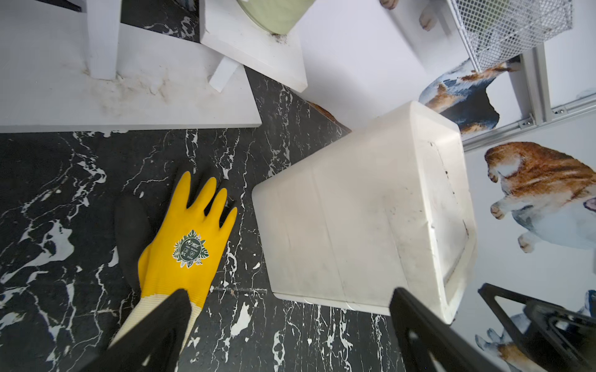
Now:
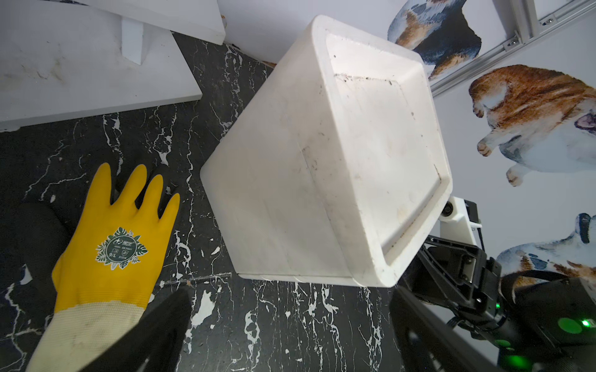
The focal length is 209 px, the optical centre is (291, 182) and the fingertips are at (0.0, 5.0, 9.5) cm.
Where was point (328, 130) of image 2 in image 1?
[412, 187]
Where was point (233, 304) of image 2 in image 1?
[265, 321]
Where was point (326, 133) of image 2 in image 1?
[410, 189]
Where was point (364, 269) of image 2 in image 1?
[429, 305]
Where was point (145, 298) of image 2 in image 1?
[202, 299]
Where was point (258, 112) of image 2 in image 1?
[340, 156]
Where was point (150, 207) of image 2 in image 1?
[215, 216]
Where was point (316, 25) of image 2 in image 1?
[410, 108]
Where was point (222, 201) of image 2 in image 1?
[273, 221]
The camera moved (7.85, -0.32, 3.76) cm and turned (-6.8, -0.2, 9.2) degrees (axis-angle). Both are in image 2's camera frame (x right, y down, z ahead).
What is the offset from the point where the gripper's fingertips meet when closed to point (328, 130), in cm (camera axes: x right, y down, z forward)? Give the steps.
In image 1: (412, 187)
Lens distortion: small
Corrected for the turn = (412, 187) rotated by (6.8, 0.2, -9.2) degrees = (411, 142)
Parallax in x = 411 − 328 = 83 px
Pixels from centre = 411 − 291 = 120 px
Depth = (focal length × move right − pixels from centre × move ahead) / parallax = (209 × 7.85 − 120 × 3.76) / 83 = (1640.65 − 451.2) / 83 = 1189.45 / 83 = 14.3 cm
Right of the camera ≈ 2.5 cm
Down from the camera ≈ -3.3 cm
From the fingertips = (right, down, depth) − fingertips = (2.5, -3.3, 14.3) − (0.0, 5.0, 9.5) = (2.5, -8.3, 4.8) cm
Between the fingers? no
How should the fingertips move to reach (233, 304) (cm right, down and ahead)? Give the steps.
In image 1: (265, 321)
Lens distortion: small
Corrected for the turn = (265, 321) rotated by (6.8, 0.2, -9.2) degrees = (287, 290)
Parallax in x = 287 − 233 = 54 px
Pixels from centre = 287 − 291 = -4 px
Depth = (focal length × move right − pixels from centre × move ahead) / parallax = (209 × 7.85 − (-4) × 3.76) / 54 = (1640.65 − (-15.04)) / 54 = 1655.69 / 54 = 30.7 cm
Right of the camera ≈ -8.6 cm
Down from the camera ≈ 16.9 cm
From the fingertips = (right, down, depth) − fingertips = (-8.6, 16.9, 30.7) − (0.0, 5.0, 9.5) = (-8.6, 11.9, 21.2) cm
Between the fingers? no
